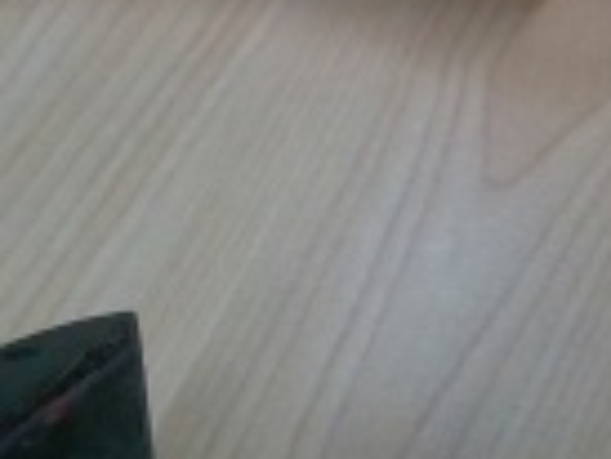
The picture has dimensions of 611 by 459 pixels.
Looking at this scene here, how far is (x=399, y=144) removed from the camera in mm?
154

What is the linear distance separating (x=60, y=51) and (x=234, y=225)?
0.057 meters

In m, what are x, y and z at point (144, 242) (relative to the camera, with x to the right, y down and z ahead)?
(-0.023, 0.002, 0.157)

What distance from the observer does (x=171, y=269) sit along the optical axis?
0.153m

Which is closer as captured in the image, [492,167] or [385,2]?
[492,167]

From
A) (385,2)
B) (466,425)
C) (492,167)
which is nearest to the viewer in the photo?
(466,425)

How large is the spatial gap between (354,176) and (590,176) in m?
0.036

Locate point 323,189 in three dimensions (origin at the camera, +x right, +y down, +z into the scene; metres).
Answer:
(0.003, -0.006, 0.153)

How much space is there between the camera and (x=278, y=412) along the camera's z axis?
13.3 centimetres

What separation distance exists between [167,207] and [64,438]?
8.1 centimetres

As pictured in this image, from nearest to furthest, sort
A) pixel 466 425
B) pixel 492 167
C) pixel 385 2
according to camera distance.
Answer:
1. pixel 466 425
2. pixel 492 167
3. pixel 385 2

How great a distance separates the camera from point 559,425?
0.389ft

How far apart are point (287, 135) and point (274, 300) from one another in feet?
0.102

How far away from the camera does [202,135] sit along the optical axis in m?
0.167

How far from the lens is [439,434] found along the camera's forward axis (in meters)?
0.123

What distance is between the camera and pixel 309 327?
13.9 centimetres

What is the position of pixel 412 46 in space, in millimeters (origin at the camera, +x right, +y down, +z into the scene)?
(18, -30, 165)

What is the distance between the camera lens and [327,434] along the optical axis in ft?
0.422

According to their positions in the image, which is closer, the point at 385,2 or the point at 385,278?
the point at 385,278

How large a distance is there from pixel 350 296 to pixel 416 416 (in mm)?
22

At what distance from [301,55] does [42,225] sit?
0.050 meters

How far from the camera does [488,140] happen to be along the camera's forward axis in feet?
0.489
